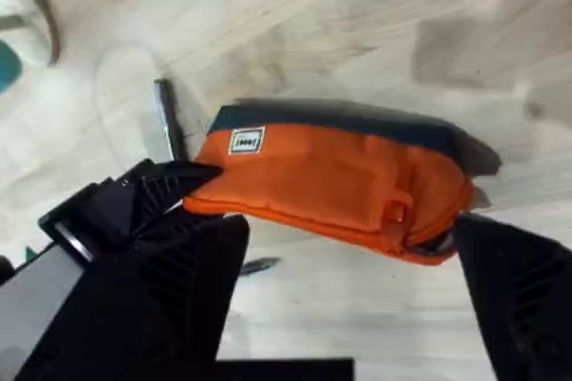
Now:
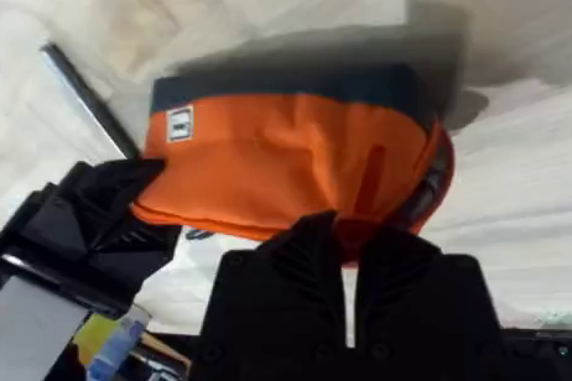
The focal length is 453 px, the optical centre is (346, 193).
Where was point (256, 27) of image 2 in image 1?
[352, 98]
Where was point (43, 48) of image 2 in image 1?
[158, 81]
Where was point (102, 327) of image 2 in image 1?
hidden
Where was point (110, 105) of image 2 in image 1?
[188, 141]
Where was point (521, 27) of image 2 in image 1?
[563, 137]
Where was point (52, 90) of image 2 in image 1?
[139, 118]
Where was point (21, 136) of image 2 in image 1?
[83, 154]
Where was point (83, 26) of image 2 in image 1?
[200, 71]
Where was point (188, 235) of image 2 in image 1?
hidden
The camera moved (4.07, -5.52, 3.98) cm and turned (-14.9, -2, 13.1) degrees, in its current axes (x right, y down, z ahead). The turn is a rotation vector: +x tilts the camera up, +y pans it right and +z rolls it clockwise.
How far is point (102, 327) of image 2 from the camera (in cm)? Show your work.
Same point in image 1: hidden, so can't triangulate
Depth by eye: about 94.4 cm
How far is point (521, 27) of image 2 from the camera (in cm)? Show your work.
Same point in image 1: (563, 137)
Lens distortion: small
Without the rotation = (563, 137) rotated by (14.9, 2, -13.1) degrees = (568, -48)
Shift in y = -48 - 27 = -75 px
Pixels from centre = -48 - 193 = -241 px
Depth = (focal length * move down - pixels from centre * move ahead) / shift = (453 * (-5.52) - (-241) * 3.98) / (-75) = (-2500.56 - (-959.18)) / (-75) = -1541.38 / (-75) = 20.6 cm
